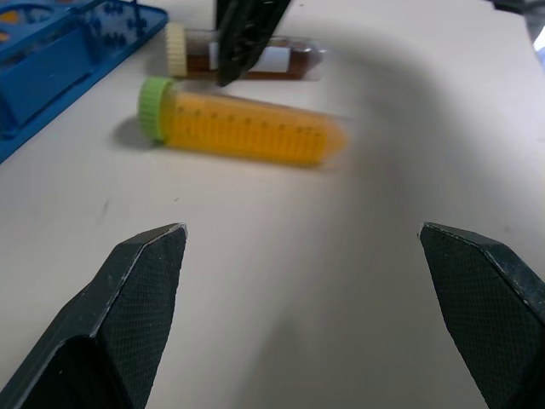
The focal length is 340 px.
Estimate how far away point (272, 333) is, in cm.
12.6
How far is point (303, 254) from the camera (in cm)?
15.3
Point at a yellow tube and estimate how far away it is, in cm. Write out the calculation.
Position in the image: (215, 123)
Endpoints: (139, 106), (338, 150)
Apparent size = sqrt((338 - 139)^2 + (150 - 106)^2) = 204 px
Real size: about 11.0 cm
Distance from the camera = focal length * real size / apparent size = 340 * 11.0 / 204 = 18.3 cm
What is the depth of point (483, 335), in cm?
7.1
